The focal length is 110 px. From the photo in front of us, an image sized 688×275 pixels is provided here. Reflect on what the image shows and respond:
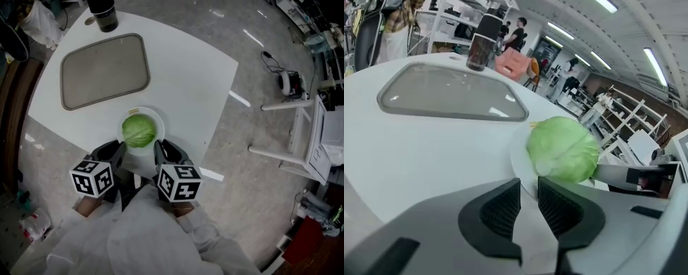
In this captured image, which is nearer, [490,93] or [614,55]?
[490,93]

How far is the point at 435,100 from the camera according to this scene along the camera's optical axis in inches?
7.63

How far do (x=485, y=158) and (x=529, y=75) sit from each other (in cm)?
235.7

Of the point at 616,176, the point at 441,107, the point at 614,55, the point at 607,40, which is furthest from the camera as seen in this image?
the point at 614,55

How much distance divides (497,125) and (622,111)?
4784 millimetres

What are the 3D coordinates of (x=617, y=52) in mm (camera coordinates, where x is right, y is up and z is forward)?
(3220, 2706, 1863)

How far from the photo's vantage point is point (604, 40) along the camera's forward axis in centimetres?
182.7

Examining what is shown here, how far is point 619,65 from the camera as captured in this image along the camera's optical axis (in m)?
2.60

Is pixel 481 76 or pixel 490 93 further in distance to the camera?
pixel 481 76

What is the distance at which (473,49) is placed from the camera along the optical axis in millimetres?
324

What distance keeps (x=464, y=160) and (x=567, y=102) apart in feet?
12.36

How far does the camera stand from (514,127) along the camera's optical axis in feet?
0.84

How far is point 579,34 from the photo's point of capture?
2.73 meters

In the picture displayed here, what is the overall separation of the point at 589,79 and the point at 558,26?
366.0cm

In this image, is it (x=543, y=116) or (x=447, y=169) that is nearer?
(x=447, y=169)

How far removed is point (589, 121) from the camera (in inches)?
117.01

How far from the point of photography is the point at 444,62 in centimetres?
33.0

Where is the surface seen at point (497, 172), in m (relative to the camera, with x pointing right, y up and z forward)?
(-0.029, -0.054, 0.166)

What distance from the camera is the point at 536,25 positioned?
147.46 inches

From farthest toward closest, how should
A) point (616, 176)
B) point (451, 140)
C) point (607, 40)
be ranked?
point (607, 40)
point (451, 140)
point (616, 176)

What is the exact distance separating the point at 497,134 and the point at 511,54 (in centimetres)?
259.9

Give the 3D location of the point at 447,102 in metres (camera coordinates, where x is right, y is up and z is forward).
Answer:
(-0.151, 0.072, 0.208)

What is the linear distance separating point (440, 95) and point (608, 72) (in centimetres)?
697.4
